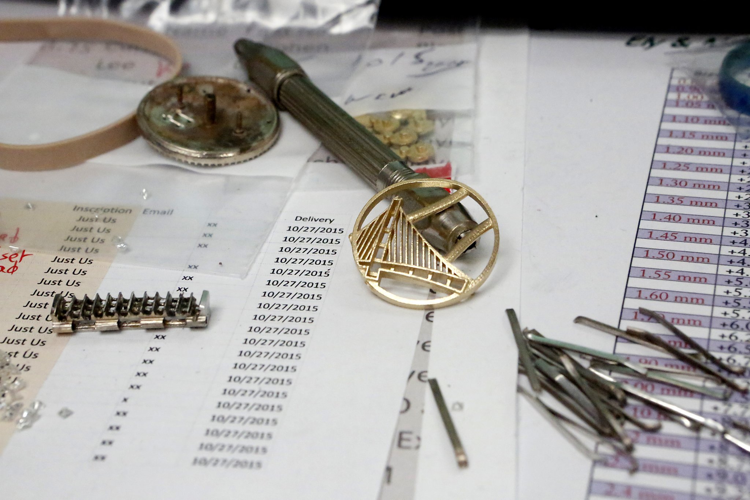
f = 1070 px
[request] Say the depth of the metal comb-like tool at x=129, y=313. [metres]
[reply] approx. 0.205 metres
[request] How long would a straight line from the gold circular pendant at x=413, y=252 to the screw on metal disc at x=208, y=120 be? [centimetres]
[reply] approx. 6.3 centimetres
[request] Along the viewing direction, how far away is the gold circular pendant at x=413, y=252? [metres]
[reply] approx. 0.212 metres
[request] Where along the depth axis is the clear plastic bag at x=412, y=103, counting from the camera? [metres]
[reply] approx. 0.252 metres
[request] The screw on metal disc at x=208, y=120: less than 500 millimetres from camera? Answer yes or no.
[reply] yes
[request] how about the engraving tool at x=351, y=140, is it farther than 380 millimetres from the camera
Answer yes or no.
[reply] no
